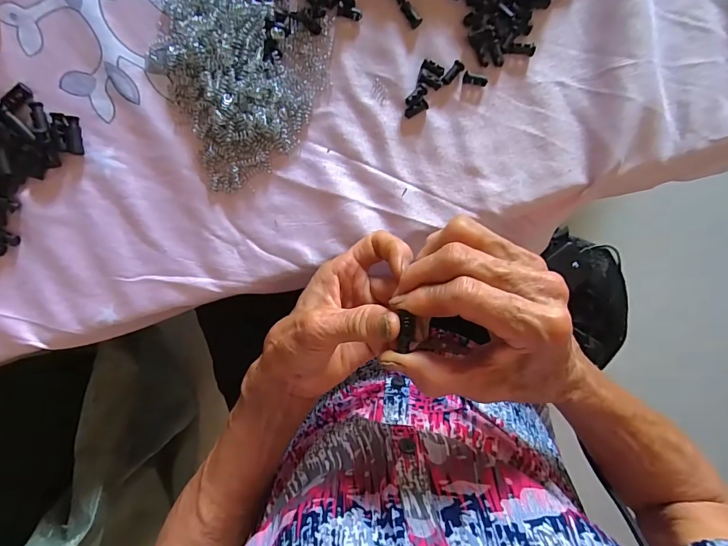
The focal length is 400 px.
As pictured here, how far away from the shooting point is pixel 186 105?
0.27 m

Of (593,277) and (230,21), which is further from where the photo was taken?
(593,277)

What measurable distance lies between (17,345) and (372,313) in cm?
26.7

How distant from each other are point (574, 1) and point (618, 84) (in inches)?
2.64

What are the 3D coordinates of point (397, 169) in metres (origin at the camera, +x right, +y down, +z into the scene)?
(0.024, -0.075, 0.293)

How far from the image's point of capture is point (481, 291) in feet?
0.64

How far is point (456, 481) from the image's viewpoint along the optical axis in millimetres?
263

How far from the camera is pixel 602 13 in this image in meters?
0.29

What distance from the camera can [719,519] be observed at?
28.9cm

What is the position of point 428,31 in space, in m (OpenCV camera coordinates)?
(0.045, -0.169, 0.286)

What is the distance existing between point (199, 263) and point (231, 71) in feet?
0.44

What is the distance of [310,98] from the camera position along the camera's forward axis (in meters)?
0.28

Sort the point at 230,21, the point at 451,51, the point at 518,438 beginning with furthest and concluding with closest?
the point at 518,438, the point at 451,51, the point at 230,21

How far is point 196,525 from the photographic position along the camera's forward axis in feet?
0.96

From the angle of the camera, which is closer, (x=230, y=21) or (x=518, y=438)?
(x=230, y=21)

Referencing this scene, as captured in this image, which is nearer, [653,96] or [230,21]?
[230,21]

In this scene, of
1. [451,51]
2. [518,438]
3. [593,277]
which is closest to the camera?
[451,51]

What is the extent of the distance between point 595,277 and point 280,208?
571 millimetres

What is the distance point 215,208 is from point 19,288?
155 mm

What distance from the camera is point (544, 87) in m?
0.30

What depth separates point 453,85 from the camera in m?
0.29

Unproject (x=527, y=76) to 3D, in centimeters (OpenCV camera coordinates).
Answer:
(11.8, -14.1, 29.5)

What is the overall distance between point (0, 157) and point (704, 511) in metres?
0.55
